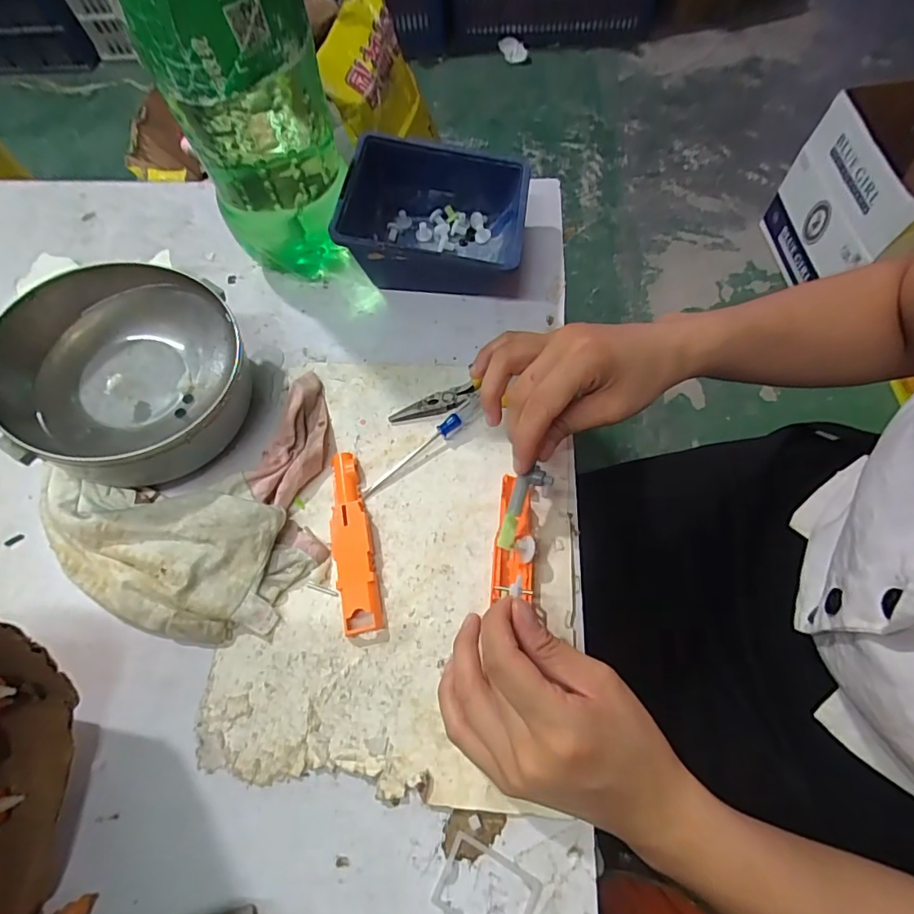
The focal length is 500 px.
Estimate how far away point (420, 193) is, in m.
0.376
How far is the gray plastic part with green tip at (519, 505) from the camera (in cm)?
29.7
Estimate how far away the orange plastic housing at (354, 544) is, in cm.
32.0
